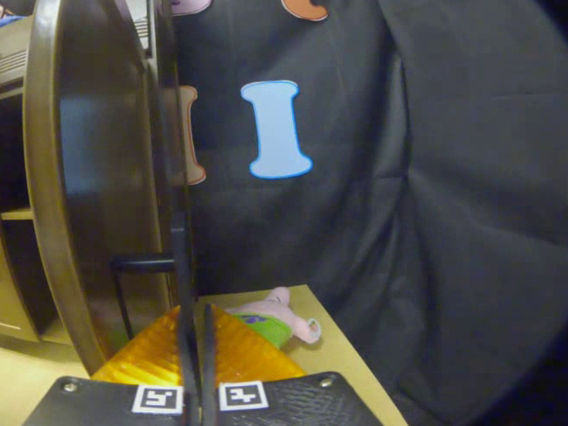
### how about the surface at (342, 288), is it farther than 70 centimetres from the camera
(yes/no)
Yes

### Which is more close to camera, the surface at (238, 292) or the surface at (79, 275)?
surface at (79, 275)

### Compute the depth of the surface at (41, 303) in camera coordinates. Measure in cm. Just the number.
35.1

### What's the range from the camera to the surface at (426, 233)? Measure in cm. Just the number.
82.0

### What depth would a depth sensor at the camera report for the surface at (257, 231)? Measure in cm. Just the number.
76.5

### Say how far the surface at (257, 231) is from the surface at (342, 288). Measure in cm. Just the number.
38.2

